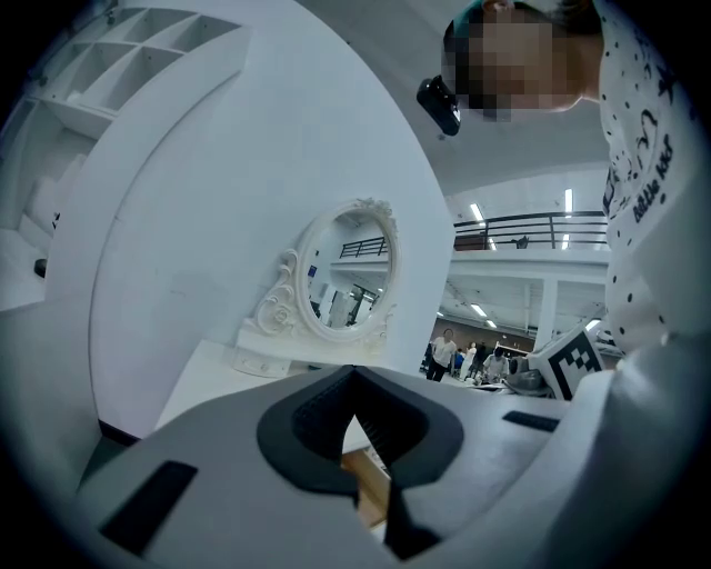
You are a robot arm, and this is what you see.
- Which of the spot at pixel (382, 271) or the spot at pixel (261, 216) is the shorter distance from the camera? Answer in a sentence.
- Comparing the spot at pixel (382, 271) with the spot at pixel (261, 216), the nearer to the camera is the spot at pixel (261, 216).
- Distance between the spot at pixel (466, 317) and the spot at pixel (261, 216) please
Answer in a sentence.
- The actual distance between the spot at pixel (466, 317) and the spot at pixel (261, 216) is close to 638 cm.
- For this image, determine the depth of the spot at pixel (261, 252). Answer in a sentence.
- The spot at pixel (261, 252) lies at roughly 55 cm from the camera.
